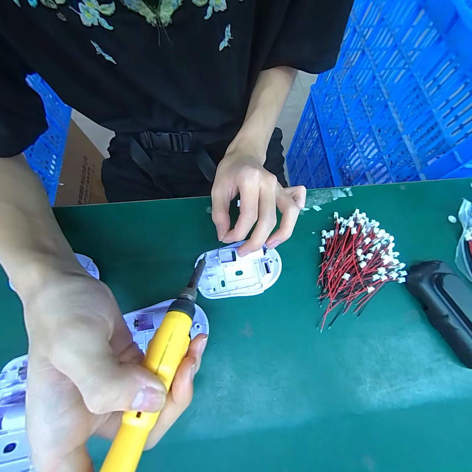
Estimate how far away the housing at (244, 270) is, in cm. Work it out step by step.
Edge pixels: (195, 265), (279, 256)
True size ≈ 9.7 cm
Size in the image = sqrt((279 - 195)^2 + (265 - 256)^2) = 84 px
Focal length ≈ 200 px
Distance = focal length * true size / size in the image = 200 * 9.7 / 84 = 23.1 cm
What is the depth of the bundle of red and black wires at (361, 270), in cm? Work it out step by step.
Edge pixels: (358, 209), (358, 315)
True size ≈ 12.5 cm
Size in the image = 315 - 209 = 106 px
Distance = focal length * true size / size in the image = 200 * 12.5 / 106 = 23.6 cm
